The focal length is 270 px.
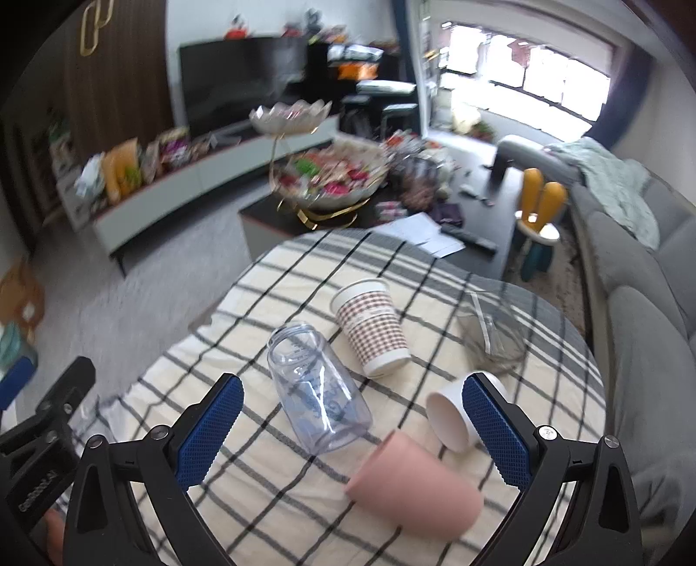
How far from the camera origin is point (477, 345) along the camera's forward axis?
1.004 ft

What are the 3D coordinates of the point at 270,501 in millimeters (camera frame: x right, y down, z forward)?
(-77, 192, 193)

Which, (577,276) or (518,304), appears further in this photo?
(577,276)

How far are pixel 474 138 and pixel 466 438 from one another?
4618mm

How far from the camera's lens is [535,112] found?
8.445 ft

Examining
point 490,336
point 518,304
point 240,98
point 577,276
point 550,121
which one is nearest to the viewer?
point 490,336

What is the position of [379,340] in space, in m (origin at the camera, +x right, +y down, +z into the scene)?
(0.027, 0.040, 0.262)

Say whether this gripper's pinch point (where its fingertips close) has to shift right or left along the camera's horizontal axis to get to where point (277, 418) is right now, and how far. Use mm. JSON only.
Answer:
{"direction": "left", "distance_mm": 79}

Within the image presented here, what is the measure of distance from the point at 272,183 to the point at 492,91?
4.284m

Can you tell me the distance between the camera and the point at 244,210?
70.0cm

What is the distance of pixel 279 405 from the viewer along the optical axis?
0.263 meters

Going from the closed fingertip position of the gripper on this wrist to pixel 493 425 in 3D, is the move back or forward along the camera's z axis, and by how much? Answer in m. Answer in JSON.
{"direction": "back", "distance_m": 0.052}

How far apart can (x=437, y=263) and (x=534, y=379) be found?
0.238 metres

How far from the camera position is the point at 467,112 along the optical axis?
3231 mm

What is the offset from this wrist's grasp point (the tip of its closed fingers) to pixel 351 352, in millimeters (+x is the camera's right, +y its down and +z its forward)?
(-2, 26, 181)

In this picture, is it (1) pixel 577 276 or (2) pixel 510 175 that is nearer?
(2) pixel 510 175

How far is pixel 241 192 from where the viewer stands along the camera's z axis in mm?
1649

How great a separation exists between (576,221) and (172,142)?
2.659 metres

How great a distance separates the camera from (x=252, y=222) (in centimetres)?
67.1

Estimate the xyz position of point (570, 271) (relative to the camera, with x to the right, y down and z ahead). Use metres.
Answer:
(1.324, -0.171, 1.216)

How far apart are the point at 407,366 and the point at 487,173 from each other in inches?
45.29

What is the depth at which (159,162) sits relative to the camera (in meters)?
1.019

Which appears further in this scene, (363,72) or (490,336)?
(363,72)

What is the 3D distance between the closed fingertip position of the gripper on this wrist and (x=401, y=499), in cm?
11.8

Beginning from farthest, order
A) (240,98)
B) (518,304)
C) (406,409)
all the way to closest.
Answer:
(240,98)
(518,304)
(406,409)

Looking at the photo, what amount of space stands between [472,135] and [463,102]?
59.2cm

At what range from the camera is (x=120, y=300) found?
98.2 centimetres
